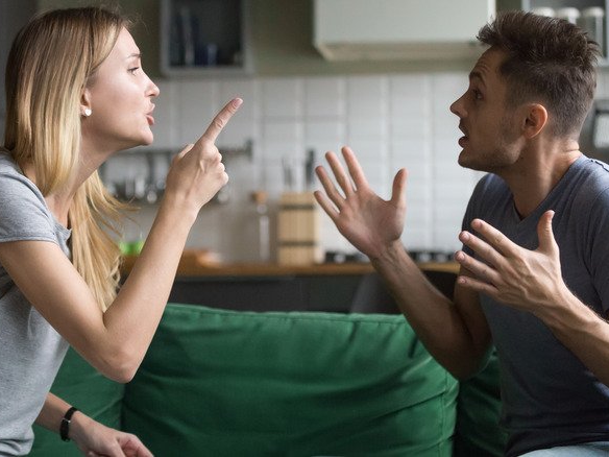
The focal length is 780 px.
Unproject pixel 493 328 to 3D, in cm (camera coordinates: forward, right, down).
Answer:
(154, 38, 20)

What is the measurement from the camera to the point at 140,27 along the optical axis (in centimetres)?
466

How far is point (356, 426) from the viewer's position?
170 cm

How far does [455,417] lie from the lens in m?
1.75

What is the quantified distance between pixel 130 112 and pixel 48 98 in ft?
0.53

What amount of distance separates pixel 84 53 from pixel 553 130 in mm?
902

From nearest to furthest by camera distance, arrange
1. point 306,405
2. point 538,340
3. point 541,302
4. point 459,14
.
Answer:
point 541,302, point 538,340, point 306,405, point 459,14

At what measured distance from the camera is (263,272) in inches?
158

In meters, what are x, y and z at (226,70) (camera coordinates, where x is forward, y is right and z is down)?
(4.55, -0.45, -0.92)

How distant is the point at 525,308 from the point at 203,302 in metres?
2.94

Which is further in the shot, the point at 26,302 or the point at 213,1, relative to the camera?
the point at 213,1

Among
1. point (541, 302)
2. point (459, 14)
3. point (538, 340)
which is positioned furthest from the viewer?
point (459, 14)

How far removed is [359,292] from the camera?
2.58 meters

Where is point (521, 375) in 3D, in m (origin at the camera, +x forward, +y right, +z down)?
(1.48, 0.42, 0.28)

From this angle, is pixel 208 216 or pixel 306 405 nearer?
pixel 306 405

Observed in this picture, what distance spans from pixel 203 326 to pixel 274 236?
2.84 metres

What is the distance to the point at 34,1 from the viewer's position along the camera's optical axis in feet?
16.0

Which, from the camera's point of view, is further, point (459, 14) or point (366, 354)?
point (459, 14)

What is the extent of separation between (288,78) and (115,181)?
3.97ft

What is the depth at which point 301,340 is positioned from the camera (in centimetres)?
177

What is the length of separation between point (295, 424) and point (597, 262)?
75 centimetres

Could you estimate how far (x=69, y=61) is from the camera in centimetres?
136

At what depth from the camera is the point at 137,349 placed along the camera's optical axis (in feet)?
4.03
